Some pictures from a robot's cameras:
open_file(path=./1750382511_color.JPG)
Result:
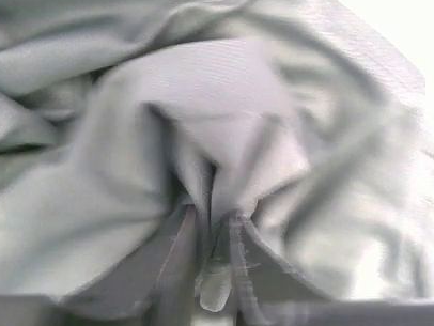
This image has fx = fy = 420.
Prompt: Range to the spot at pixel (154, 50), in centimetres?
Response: 15.1 cm

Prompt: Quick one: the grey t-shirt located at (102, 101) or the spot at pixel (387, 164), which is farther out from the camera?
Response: the spot at pixel (387, 164)

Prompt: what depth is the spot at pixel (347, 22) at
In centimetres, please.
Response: 16.3 cm

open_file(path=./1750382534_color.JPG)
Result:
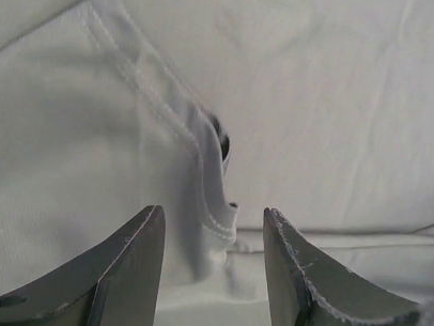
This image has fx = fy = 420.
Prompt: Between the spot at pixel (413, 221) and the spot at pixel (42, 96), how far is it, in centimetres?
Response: 30.6 cm

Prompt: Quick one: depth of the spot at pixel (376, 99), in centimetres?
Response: 27.7 cm

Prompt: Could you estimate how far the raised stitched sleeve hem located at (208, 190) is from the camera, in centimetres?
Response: 23.0 cm

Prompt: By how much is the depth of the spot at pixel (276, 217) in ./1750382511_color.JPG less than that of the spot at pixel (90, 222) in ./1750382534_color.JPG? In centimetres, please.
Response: 4.1 cm

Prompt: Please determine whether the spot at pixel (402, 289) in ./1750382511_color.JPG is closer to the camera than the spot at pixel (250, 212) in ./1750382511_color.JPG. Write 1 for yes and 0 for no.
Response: 0

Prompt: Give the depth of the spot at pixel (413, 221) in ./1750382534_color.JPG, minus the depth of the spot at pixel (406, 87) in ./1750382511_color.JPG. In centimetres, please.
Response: 18.3 cm

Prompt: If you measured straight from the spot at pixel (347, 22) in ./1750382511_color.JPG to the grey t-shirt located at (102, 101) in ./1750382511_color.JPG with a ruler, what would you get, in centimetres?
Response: 10.1 cm

